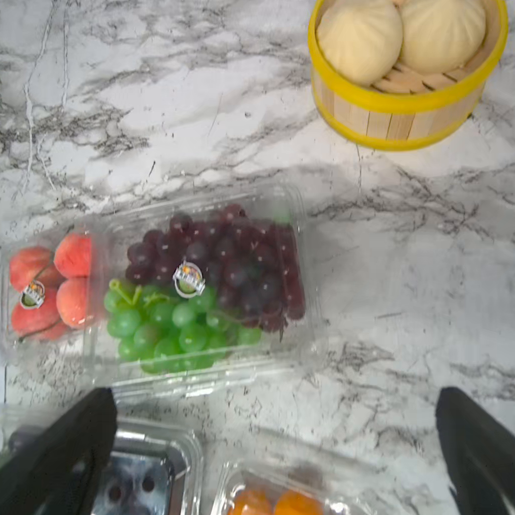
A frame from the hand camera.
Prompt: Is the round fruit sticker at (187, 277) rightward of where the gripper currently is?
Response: No.

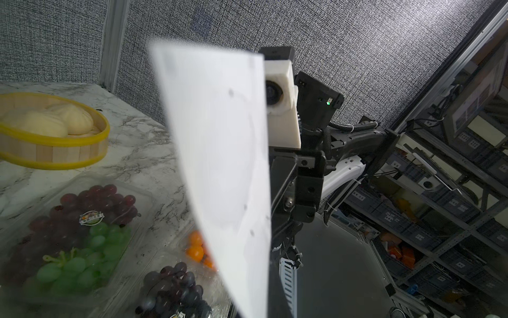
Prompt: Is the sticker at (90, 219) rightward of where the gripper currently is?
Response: No.

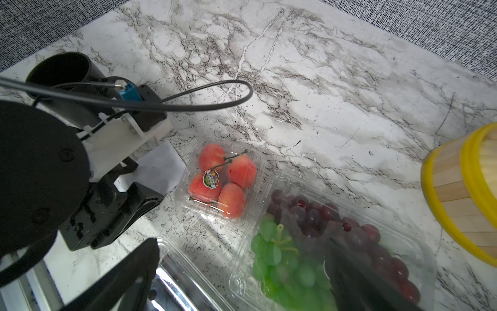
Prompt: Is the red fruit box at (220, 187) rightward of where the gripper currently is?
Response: No.

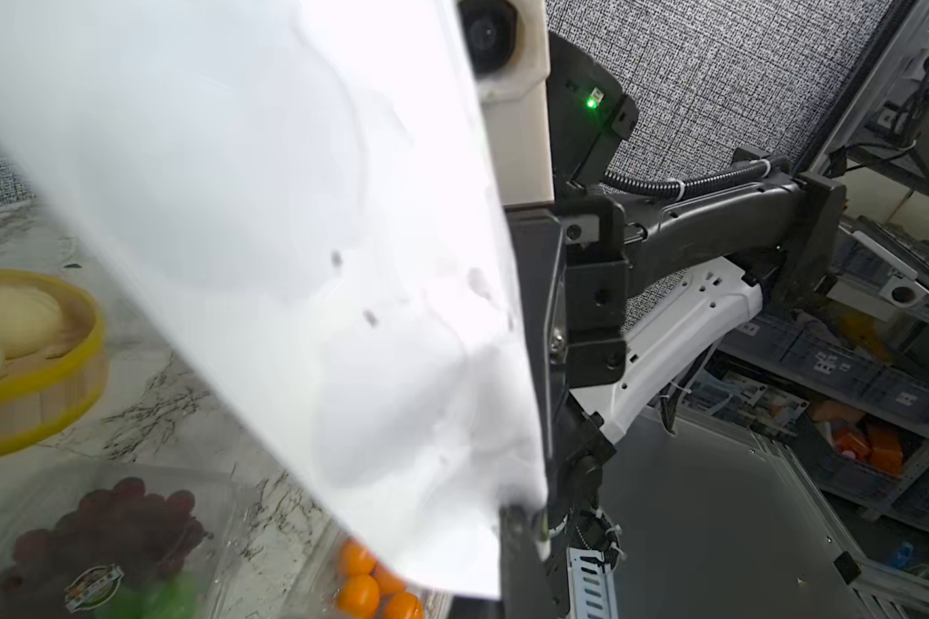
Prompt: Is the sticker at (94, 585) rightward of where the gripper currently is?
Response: No.

